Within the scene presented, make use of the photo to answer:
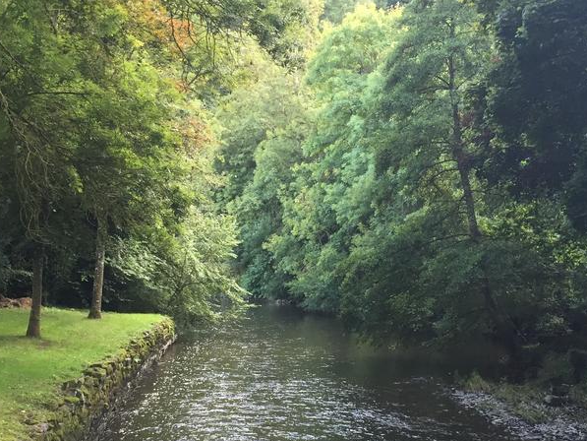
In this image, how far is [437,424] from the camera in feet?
43.0

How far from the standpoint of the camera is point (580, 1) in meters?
13.0

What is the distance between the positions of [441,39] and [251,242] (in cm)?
2899

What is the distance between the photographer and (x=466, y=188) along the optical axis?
1830cm

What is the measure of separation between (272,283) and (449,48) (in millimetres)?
25854

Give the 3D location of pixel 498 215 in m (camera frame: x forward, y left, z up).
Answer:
(19.46, -6.48, 0.15)

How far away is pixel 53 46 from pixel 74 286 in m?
14.2

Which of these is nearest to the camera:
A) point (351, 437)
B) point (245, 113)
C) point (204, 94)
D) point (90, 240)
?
point (351, 437)

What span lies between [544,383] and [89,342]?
1170cm

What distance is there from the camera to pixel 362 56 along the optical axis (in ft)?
110

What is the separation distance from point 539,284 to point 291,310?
23363 mm

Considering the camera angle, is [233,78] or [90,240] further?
[90,240]

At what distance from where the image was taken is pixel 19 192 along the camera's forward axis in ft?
40.7

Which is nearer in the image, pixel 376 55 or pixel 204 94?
pixel 204 94

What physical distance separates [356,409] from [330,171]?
22.0m

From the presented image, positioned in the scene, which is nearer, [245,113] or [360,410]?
[360,410]

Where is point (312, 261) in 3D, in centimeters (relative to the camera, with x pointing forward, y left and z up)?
(3403, -104, -229)

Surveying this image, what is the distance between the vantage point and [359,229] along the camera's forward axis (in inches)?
1176

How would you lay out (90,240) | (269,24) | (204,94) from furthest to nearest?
(204,94) → (90,240) → (269,24)

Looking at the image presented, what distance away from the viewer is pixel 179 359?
19.3 m

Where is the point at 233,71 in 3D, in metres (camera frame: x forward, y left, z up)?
(12.13, 1.14, 2.81)

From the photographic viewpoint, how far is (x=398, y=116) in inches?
742

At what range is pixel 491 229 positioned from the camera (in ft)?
59.7
